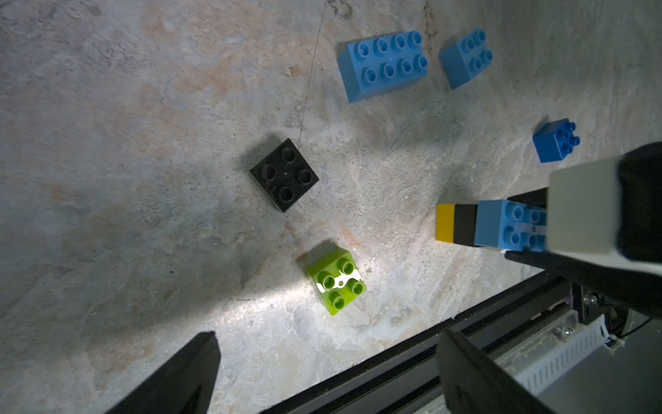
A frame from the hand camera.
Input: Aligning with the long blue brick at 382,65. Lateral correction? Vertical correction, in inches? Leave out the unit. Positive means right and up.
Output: +1.6, +3.9
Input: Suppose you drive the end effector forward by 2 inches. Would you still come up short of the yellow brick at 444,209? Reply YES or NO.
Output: YES.
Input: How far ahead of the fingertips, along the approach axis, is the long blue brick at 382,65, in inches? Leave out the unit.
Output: 5.0
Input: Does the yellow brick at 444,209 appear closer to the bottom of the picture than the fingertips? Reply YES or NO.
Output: NO.
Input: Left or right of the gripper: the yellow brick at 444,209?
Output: right
